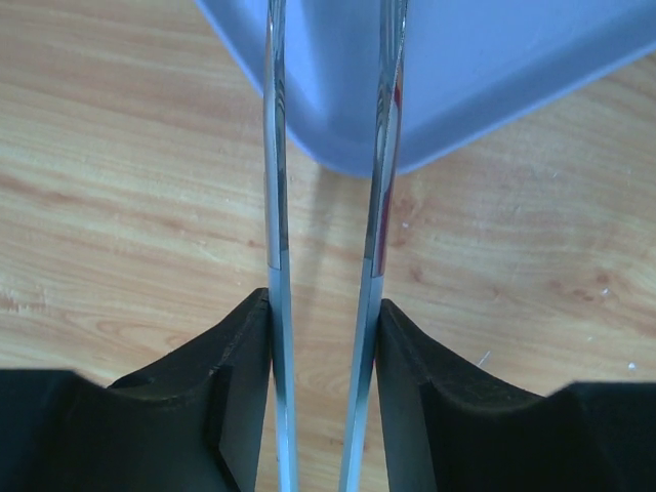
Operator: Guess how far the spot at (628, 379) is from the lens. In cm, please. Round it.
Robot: 22 cm
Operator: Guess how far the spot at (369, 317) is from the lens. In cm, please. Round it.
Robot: 13 cm
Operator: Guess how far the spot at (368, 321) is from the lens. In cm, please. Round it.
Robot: 13 cm
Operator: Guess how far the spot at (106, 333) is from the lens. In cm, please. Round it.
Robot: 26 cm
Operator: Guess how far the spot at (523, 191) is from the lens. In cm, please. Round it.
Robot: 17 cm
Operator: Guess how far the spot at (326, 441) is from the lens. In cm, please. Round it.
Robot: 28 cm
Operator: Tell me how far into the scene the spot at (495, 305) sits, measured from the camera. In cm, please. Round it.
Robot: 20 cm
